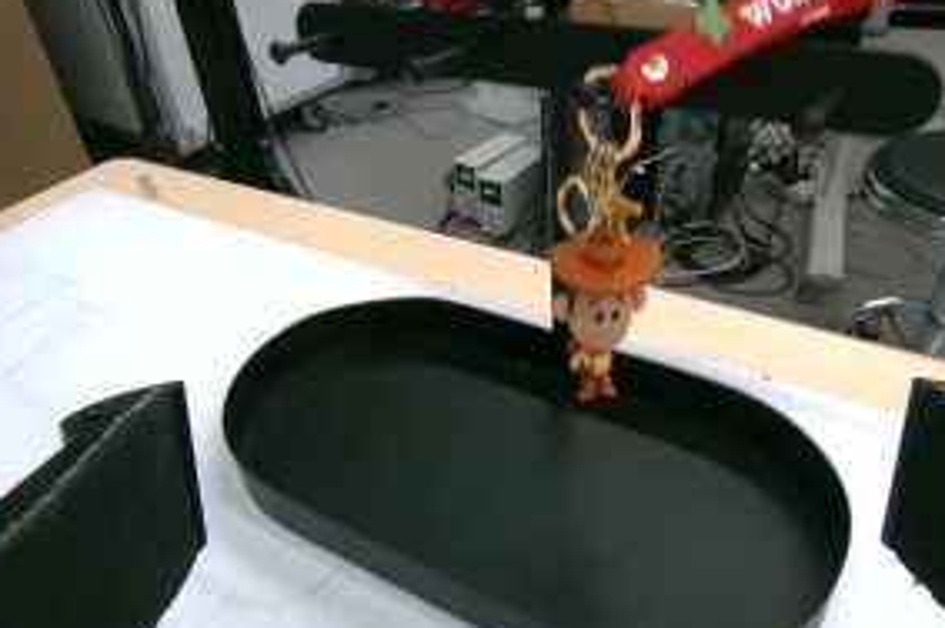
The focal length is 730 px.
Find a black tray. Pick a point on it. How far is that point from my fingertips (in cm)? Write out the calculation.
Where the fingertips would meet: at (520, 422), depth: about 11.2 cm
Black tray: at (619, 526), depth: about 32.2 cm
Ahead = object depth - fingertip depth = 32.2 - 11.2 = 21.0 cm
Right of the fingertips: about 6.0 cm
Down from the fingertips: about 5.8 cm
Straight-line distance = sqrt(ahead^2 + right^2 + down^2) = sqrt(21.0^2 + 6.0^2 + 5.8^2) = 22.6 cm
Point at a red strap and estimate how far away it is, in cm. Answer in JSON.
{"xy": [742, 15], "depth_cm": 21.6}
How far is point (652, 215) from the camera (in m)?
1.747
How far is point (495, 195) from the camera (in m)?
1.713
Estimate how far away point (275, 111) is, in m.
2.297
